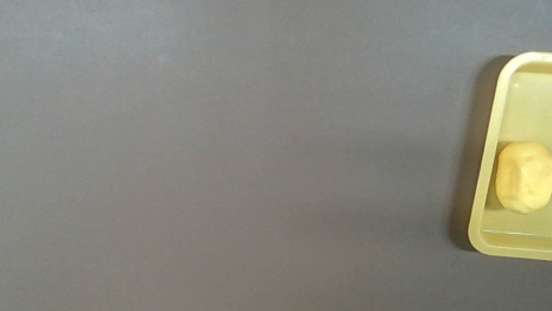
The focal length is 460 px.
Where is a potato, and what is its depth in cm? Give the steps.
Position in the image: (525, 177)
Edge pixels: (524, 141), (524, 213)
Size in the image = 213 − 141 = 72 px
Real size ≈ 8.9 cm
Distance = focal length × real size / size in the image = 460 × 8.9 / 72 = 56.9 cm
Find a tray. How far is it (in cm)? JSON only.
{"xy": [541, 89], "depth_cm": 58.1}
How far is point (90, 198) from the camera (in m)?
0.652
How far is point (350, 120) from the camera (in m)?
0.604
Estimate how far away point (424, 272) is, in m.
0.639
